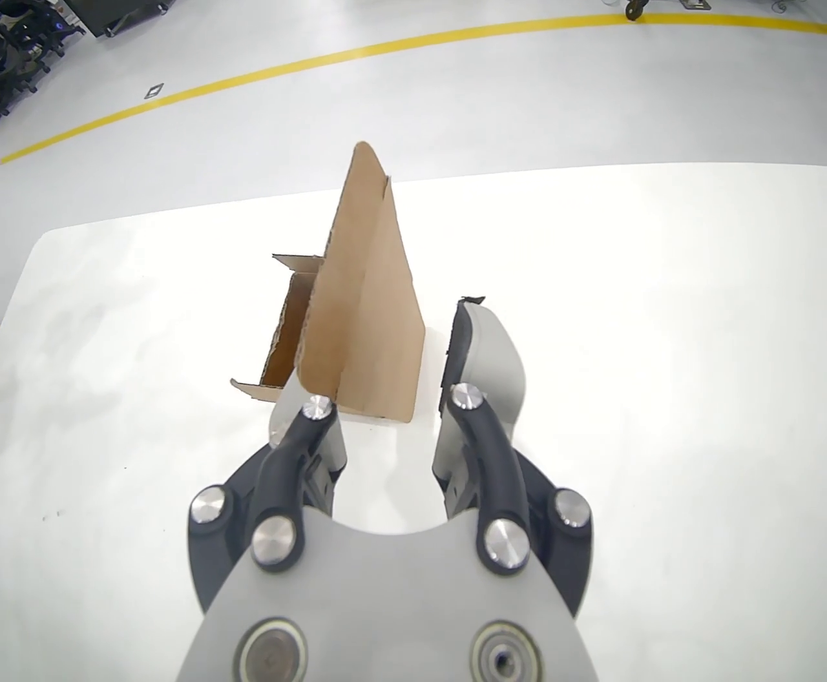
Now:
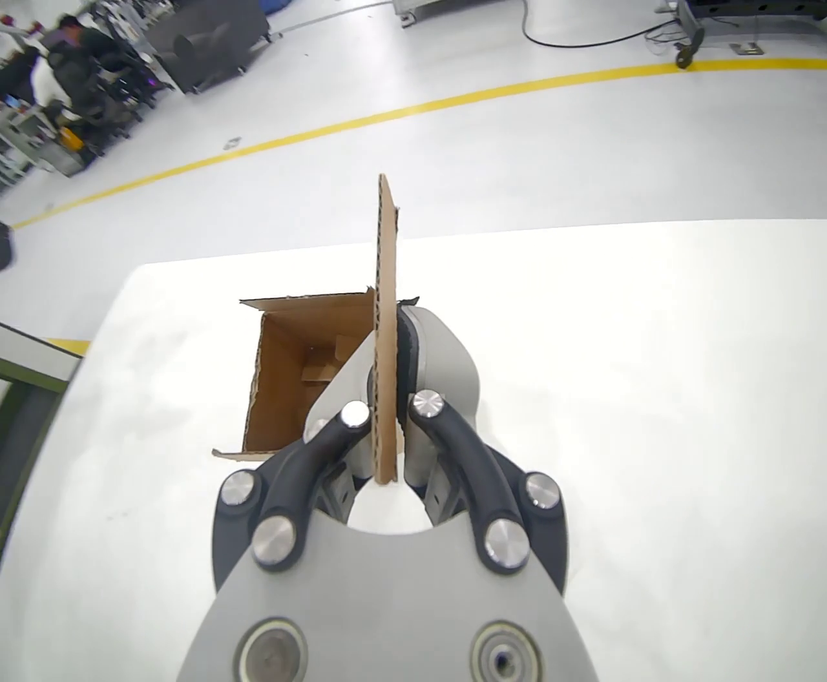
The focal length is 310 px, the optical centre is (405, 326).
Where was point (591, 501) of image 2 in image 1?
[559, 450]
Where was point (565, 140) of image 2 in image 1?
[519, 91]
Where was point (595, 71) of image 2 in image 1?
[549, 18]
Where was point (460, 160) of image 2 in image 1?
[412, 110]
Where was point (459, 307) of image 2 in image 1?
[418, 259]
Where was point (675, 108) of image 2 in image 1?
[626, 62]
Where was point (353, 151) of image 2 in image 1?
[293, 98]
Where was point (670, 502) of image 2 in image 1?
[635, 445]
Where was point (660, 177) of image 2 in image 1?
[611, 132]
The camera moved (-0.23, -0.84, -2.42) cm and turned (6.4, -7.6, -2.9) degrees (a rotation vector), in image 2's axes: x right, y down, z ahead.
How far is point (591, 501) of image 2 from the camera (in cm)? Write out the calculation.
In image 1: (559, 450)
Lens distortion: too large to triangulate
Depth ≈ 20.6 cm
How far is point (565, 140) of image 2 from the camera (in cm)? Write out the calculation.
In image 1: (519, 91)
Lens distortion: too large to triangulate
Depth ≈ 121.1 cm
